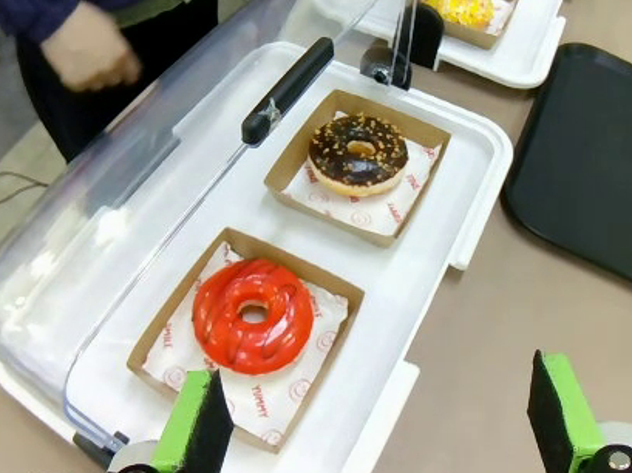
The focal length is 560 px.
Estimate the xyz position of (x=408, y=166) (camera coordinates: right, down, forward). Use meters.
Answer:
(0.091, -0.069, 0.540)

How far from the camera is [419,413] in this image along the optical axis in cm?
41.3

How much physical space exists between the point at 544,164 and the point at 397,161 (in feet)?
0.564

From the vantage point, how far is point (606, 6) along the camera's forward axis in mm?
755

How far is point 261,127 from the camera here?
0.300 m

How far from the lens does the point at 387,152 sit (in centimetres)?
52.2

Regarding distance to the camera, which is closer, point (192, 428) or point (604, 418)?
point (192, 428)

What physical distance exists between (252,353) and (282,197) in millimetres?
152

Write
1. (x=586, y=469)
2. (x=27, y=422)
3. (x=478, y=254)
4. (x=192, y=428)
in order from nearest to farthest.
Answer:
(x=586, y=469) → (x=192, y=428) → (x=27, y=422) → (x=478, y=254)

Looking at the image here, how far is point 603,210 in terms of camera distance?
526mm

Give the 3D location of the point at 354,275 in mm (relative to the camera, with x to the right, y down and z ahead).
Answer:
(33, 34, 477)

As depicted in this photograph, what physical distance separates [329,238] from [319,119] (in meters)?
0.127

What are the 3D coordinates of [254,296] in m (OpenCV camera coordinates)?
(-0.048, 0.046, 0.426)

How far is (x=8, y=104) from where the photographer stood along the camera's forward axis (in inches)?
70.96

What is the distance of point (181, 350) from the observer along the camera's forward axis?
0.427m

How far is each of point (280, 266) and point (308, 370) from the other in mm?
85

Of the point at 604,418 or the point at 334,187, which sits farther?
the point at 334,187

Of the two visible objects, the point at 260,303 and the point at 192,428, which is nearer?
the point at 192,428

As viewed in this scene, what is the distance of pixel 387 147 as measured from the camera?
52.5 cm

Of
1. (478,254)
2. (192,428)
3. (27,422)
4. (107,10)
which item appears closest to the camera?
(192,428)

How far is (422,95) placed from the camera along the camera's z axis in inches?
22.56

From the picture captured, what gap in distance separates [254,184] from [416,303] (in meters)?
0.190

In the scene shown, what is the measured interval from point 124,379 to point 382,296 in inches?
8.82
